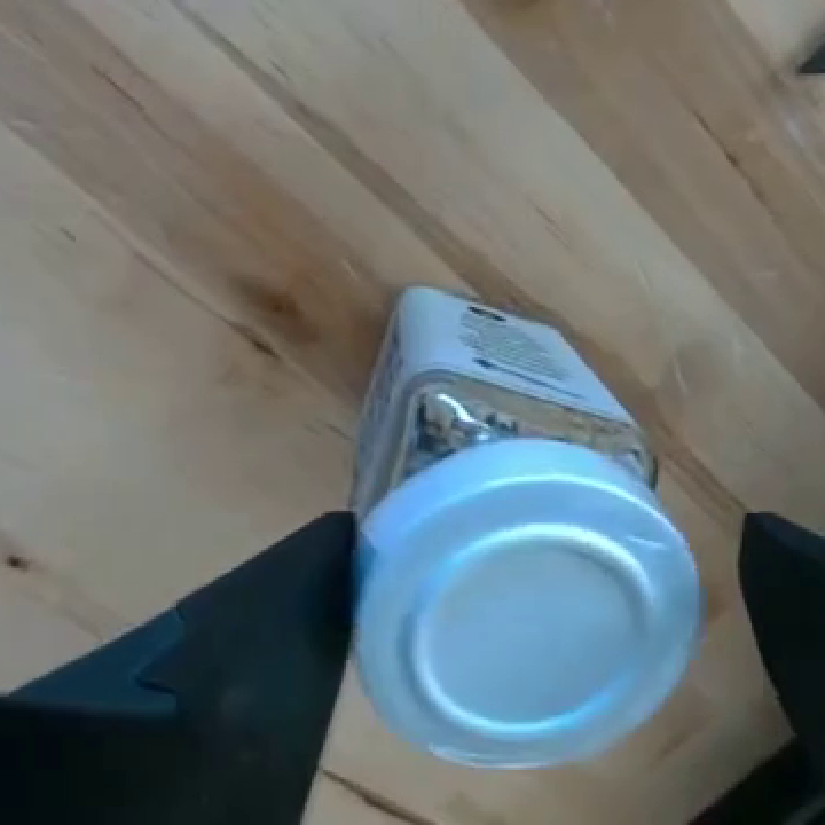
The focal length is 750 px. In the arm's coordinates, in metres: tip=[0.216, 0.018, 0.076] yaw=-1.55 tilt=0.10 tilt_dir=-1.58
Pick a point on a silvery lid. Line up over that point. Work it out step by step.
Silvery lid: pixel (528, 608)
Where the gripper would land: (555, 544)
Gap right in the image ≈ -0.006 m
Gap up in the image ≈ 0.001 m
Image right, in the arm's axes = (cos(yaw), sin(yaw)) = (cos(-1.55), sin(-1.55)) = (0.021, -1.000)
Image up, in the arm's axes = (-sin(yaw), cos(yaw)) = (1.000, 0.021)
Move = gap right · image right + gap up · image up = -0.006 · (0.021, -1.000) + 0.001 · (1.000, 0.021) = (0.001, 0.006) m
Target = tip + move = (0.216, 0.018) + (0.001, 0.006) = (0.217, 0.024) m
Distance to move = √(0.001² + 0.006²) = 0.006 m
Lined up before moving (within 0.02 m)? 0.006 < 0.02, so yes
